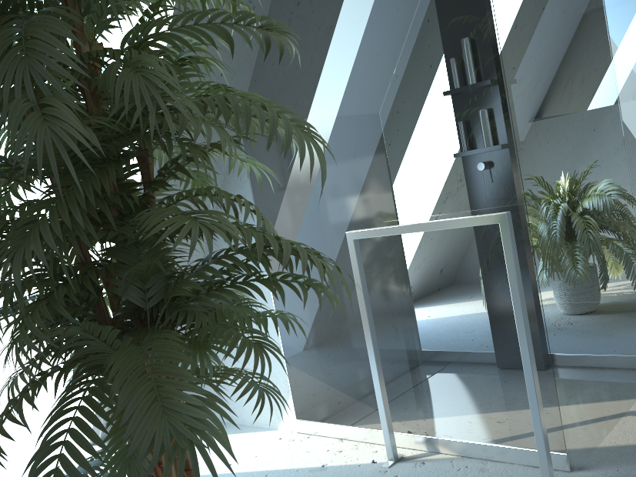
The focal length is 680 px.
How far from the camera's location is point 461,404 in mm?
2395

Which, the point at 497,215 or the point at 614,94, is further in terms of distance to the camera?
the point at 614,94

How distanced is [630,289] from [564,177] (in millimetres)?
564

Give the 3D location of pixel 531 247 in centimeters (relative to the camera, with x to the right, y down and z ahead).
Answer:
(67, 3, 211)

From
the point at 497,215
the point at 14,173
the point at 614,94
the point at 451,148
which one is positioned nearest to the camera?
the point at 14,173

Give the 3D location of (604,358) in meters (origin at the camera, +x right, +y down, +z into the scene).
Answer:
(1.29, 0.54, 3.04)

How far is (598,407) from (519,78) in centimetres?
147

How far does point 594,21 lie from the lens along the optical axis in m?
2.82

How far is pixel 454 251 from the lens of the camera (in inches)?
90.6

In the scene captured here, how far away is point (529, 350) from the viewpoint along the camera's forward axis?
80.3 inches

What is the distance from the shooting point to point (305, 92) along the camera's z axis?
2.61 m

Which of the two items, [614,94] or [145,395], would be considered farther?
[614,94]

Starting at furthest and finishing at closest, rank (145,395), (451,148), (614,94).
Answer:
(614,94)
(451,148)
(145,395)

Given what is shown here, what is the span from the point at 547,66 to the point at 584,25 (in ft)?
0.73

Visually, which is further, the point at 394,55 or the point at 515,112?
the point at 515,112

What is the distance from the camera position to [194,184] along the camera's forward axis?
71.7 inches

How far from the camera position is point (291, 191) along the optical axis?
2759 mm

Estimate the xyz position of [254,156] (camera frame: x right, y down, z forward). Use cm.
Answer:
(-26, -34, 286)

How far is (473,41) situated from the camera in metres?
2.12

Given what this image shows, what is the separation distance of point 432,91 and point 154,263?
1.25 meters

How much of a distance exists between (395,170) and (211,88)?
3.24 ft

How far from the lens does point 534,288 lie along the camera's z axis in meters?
2.13

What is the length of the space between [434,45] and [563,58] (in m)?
1.00
